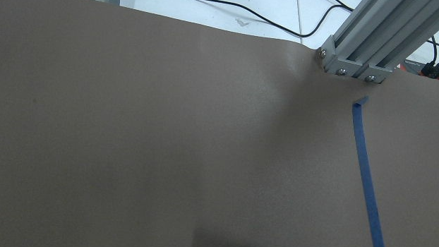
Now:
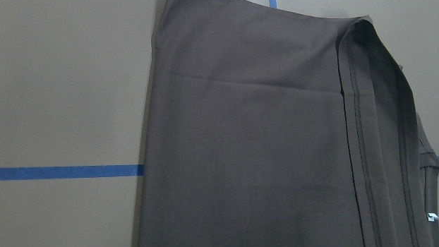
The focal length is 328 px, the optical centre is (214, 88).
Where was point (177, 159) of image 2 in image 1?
out of view
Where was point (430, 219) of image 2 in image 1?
out of view
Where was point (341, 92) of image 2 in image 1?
out of view
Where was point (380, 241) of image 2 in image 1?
out of view
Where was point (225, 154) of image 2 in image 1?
out of view
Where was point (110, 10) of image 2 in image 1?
out of view
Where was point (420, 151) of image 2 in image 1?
out of view
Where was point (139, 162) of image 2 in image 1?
out of view
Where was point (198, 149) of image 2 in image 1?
out of view
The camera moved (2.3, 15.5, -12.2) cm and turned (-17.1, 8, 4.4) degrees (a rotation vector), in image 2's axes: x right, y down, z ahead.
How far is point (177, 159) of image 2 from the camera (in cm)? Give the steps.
Match in image 1: out of view, so can't triangulate
Estimated depth ≈ 31.2 cm
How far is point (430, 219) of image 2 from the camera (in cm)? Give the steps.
Match in image 1: out of view, so can't triangulate
Estimated depth ≈ 38.7 cm
